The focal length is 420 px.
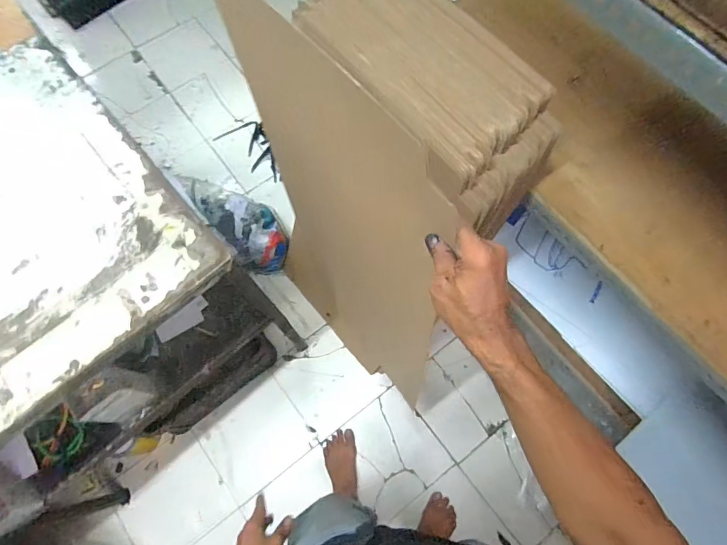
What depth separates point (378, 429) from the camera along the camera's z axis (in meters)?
1.309

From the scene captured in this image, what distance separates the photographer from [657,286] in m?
0.665

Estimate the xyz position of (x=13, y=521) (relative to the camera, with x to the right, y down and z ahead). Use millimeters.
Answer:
(-657, 468, 775)

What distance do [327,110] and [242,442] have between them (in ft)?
3.406

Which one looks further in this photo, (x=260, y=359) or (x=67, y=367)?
(x=260, y=359)

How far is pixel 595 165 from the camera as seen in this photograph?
77.5 cm

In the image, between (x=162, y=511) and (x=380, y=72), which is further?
(x=162, y=511)

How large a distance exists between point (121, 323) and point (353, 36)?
55.8cm

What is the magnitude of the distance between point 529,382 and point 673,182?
550 millimetres

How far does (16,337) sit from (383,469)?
1006 millimetres

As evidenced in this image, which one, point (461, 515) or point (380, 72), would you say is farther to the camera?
point (461, 515)

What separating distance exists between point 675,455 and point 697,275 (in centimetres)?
71.6

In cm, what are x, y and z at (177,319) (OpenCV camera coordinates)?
(-41.2, 10.5, 92.9)

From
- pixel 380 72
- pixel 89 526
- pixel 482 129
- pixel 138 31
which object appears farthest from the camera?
pixel 138 31

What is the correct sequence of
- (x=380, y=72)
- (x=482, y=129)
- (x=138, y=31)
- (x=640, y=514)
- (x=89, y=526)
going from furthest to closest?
(x=138, y=31) > (x=89, y=526) > (x=380, y=72) > (x=482, y=129) > (x=640, y=514)

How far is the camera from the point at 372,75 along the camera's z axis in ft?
2.104

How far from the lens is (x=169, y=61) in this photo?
174.1cm

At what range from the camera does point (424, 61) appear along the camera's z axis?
645mm

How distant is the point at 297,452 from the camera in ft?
4.249

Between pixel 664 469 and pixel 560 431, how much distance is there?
1.079 meters

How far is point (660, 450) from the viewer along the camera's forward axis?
3.667ft

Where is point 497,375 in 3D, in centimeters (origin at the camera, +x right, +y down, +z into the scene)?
(11.8, 9.2, 37.1)

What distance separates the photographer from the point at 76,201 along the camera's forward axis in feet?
2.289
